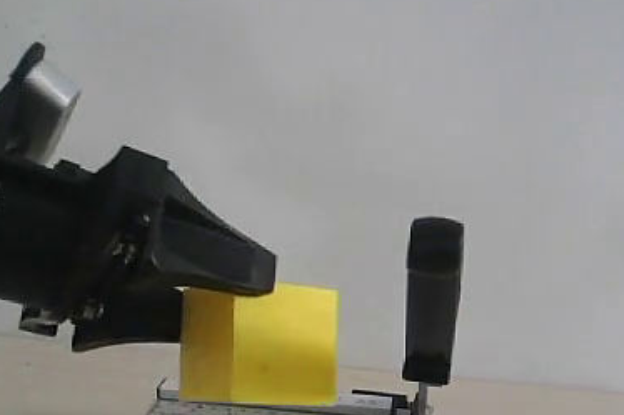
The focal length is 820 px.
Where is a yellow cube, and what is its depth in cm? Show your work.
Pixel: (262, 349)
Opposite edges: (182, 344), (336, 344)
Size in the image = 336 − 182 = 154 px
Real size ≈ 7.0 cm
Depth = focal length × real size ÷ size in the image = 820 × 7.0 ÷ 154 = 37.3 cm
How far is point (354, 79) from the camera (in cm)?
62.8
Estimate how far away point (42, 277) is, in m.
0.336
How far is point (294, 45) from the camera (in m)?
0.626
